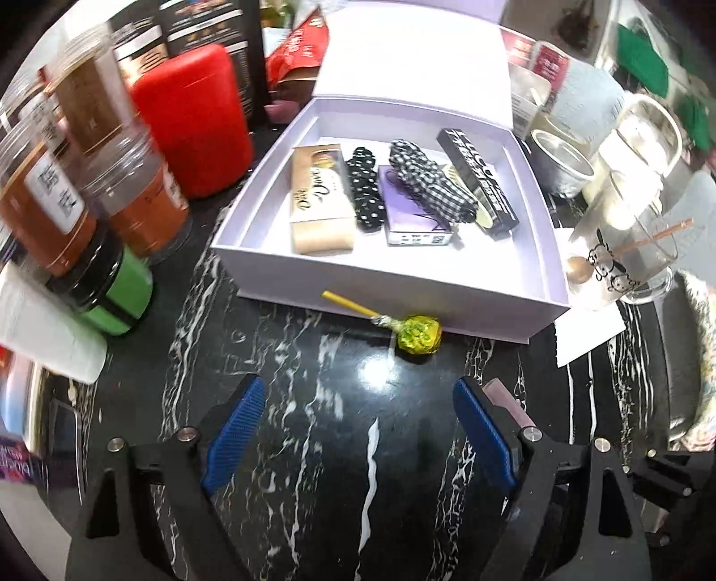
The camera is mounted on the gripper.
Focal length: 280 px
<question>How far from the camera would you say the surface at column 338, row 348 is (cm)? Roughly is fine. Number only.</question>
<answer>18</answer>
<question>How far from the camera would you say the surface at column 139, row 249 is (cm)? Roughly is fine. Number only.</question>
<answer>18</answer>
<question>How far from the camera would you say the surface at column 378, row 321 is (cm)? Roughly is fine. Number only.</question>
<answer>16</answer>
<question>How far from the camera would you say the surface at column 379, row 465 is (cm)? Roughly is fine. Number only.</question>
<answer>15</answer>
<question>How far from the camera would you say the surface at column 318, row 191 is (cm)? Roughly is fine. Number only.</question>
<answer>19</answer>
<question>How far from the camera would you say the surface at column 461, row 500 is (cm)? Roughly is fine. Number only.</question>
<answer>13</answer>
